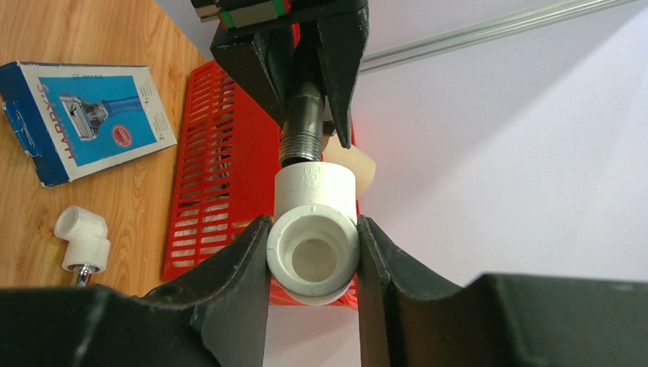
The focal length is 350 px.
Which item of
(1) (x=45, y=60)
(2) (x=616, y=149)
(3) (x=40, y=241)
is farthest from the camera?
(2) (x=616, y=149)

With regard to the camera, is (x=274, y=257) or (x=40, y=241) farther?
(x=40, y=241)

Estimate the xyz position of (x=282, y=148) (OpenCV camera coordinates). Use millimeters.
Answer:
(-20, -16, 164)

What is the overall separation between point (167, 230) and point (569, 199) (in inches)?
26.63

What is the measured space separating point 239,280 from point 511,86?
79.9 centimetres

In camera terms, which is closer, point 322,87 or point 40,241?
point 322,87

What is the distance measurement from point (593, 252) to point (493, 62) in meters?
0.421

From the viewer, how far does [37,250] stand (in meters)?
0.315

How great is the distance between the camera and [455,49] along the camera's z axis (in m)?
0.800

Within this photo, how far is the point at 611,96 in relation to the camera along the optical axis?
0.672 meters

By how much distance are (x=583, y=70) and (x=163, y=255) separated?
832 mm

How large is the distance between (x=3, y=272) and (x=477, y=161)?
0.720 m

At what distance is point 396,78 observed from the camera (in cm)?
82.0

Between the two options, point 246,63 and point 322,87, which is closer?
point 246,63

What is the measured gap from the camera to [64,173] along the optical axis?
1.064 feet

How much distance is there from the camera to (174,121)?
55.8 centimetres

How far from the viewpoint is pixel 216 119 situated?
1.760ft

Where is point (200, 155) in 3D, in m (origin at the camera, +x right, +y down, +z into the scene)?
(-0.185, -0.042, 0.519)

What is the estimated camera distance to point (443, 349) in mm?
50

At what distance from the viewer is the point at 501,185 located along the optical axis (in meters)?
0.673

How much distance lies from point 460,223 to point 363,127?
0.296 m

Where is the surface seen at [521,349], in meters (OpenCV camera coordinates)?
(0.019, 0.016, 0.034)

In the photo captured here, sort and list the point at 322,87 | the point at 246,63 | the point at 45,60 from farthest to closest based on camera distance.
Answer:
the point at 45,60, the point at 322,87, the point at 246,63
